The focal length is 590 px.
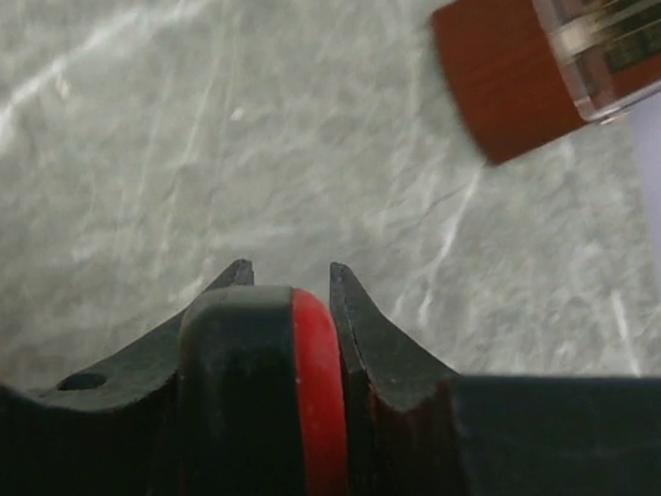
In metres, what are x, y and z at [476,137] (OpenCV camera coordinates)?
(0.080, -0.061, 0.322)

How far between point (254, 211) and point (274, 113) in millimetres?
49

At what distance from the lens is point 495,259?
0.331 m

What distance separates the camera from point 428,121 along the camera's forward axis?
318 millimetres

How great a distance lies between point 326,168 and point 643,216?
229 millimetres

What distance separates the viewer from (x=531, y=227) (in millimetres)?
344

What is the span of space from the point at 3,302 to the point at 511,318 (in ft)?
0.834

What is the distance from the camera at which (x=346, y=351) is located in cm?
9.3

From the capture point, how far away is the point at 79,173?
0.241m

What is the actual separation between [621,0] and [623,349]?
0.700ft

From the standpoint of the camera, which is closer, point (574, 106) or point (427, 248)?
point (574, 106)

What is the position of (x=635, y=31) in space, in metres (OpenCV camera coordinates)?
(0.135, -0.096, 0.255)

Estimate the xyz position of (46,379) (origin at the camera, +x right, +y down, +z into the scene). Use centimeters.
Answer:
(-11.3, 5.2, 23.3)

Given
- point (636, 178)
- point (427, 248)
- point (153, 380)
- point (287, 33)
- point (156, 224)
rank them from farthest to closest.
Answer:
point (636, 178)
point (427, 248)
point (287, 33)
point (156, 224)
point (153, 380)

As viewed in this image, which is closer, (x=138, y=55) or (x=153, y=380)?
(x=153, y=380)

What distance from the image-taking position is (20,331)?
229 millimetres

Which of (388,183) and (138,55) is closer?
(138,55)

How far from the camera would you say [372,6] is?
30.7 centimetres

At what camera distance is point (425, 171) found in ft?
1.034

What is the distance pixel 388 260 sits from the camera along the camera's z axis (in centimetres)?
30.2

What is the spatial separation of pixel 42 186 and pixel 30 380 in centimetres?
7.8

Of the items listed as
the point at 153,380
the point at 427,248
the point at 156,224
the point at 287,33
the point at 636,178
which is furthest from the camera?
the point at 636,178

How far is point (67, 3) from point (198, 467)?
0.234m
